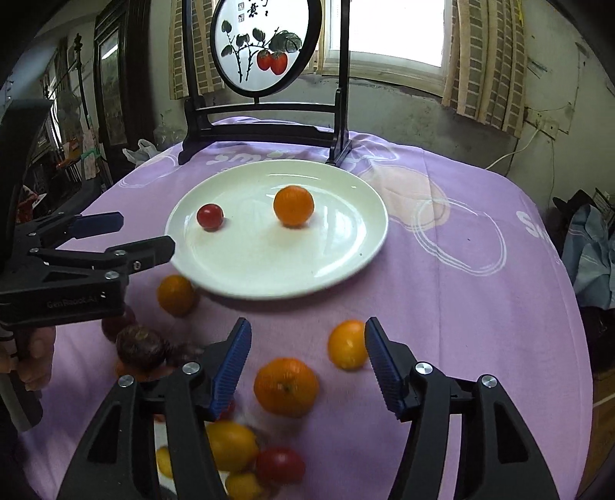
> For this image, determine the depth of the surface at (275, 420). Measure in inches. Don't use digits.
six inches
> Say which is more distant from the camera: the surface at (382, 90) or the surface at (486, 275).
the surface at (382, 90)
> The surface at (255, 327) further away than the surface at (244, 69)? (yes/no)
no
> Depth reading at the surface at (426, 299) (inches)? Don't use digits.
eight inches
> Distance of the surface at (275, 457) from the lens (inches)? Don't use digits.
four inches
